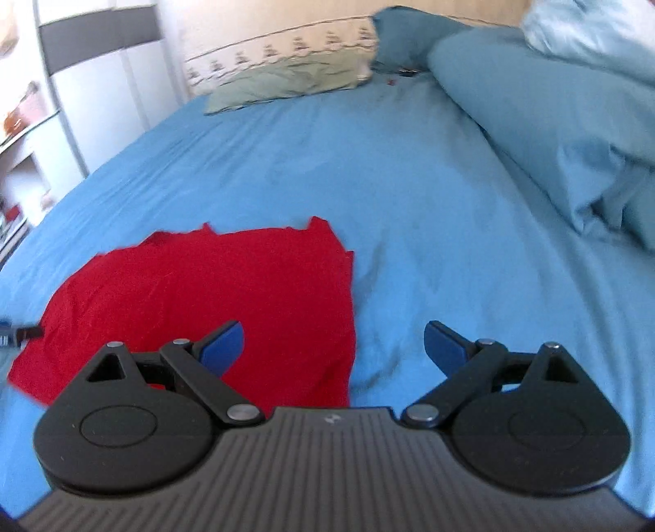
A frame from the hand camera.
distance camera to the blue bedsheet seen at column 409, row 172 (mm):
380
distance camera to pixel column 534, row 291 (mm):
207
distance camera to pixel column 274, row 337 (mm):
221
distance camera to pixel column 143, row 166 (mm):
660
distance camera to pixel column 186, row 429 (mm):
48
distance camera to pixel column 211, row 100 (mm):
994
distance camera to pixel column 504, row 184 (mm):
315
